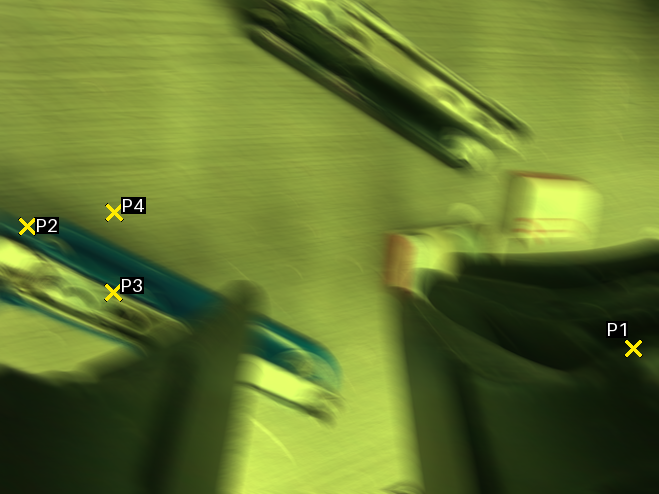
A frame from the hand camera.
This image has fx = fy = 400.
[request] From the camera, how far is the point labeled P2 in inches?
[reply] About 5.4 inches
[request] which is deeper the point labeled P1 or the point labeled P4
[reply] The point labeled P4
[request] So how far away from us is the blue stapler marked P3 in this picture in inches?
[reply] About 5.7 inches
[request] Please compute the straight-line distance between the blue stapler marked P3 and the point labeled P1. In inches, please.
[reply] About 6.6 inches
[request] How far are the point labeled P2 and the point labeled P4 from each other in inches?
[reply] About 1.3 inches
